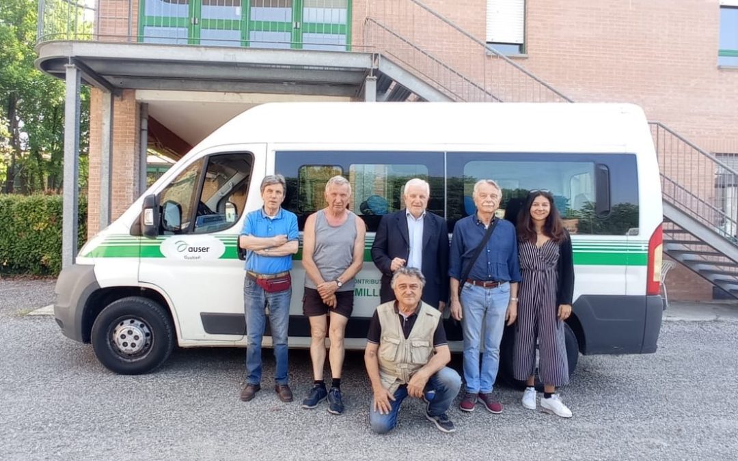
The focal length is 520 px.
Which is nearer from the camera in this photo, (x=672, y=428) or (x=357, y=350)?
(x=672, y=428)

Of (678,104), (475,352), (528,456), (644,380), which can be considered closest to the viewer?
(528,456)

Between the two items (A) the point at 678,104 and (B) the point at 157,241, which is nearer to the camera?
(B) the point at 157,241

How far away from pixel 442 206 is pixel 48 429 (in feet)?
11.7

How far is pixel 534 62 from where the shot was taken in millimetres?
10078

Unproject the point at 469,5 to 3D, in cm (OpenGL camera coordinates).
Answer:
(192, 429, -998)

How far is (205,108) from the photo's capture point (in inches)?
386

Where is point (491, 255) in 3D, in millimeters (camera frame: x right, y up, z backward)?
(967, -194, -4137)

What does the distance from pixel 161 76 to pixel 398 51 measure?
411 centimetres

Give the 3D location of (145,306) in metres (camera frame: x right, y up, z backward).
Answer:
(-2.08, -0.71, -4.87)

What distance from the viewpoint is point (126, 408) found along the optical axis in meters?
4.22

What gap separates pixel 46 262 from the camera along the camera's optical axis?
1082 centimetres

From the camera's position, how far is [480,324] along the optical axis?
425 cm

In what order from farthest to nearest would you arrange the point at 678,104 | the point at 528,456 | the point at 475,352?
the point at 678,104 > the point at 475,352 > the point at 528,456

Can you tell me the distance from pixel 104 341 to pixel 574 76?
30.1 feet

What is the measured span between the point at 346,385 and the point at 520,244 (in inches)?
80.7

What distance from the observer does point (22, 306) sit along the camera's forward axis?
27.0 feet

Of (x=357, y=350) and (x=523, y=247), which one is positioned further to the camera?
(x=357, y=350)

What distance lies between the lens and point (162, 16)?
9477mm

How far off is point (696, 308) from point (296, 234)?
826 cm

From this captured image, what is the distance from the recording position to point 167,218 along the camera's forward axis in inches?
189

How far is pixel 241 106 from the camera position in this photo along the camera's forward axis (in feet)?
31.4

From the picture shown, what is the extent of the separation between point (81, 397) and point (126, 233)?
1455 millimetres
